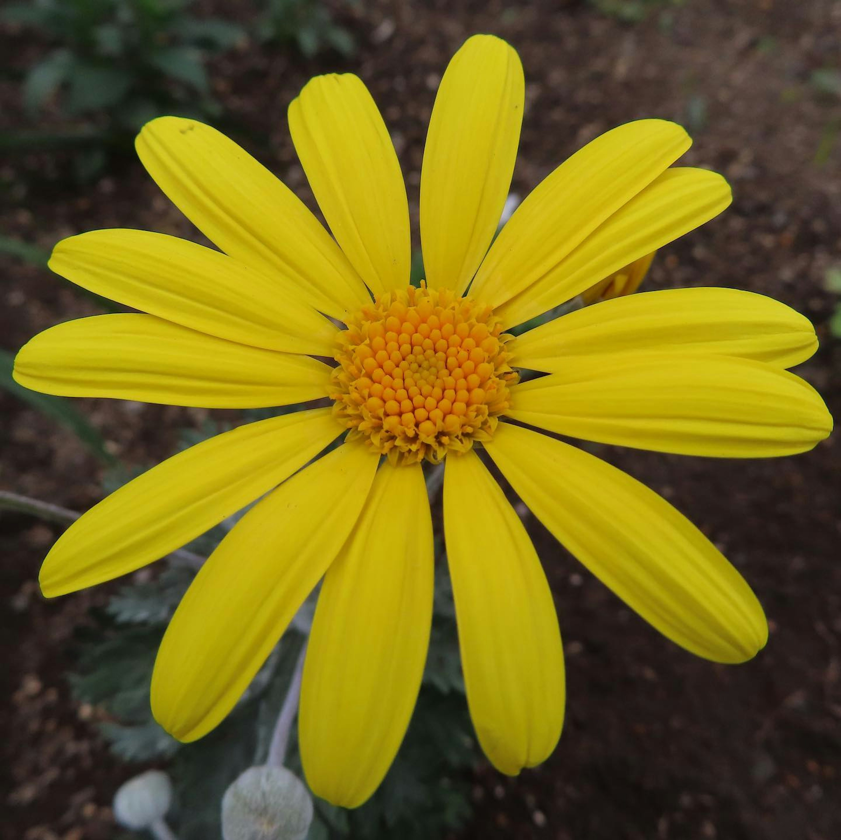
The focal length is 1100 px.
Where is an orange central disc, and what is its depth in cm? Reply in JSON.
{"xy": [422, 375], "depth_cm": 8.9}
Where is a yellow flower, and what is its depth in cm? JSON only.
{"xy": [415, 413], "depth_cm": 8.7}
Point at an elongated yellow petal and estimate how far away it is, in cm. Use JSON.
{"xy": [369, 643], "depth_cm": 7.4}
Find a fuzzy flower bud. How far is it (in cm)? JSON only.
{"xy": [143, 800], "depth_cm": 9.8}
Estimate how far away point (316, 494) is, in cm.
8.1
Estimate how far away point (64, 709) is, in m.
0.134
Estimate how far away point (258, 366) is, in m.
0.086
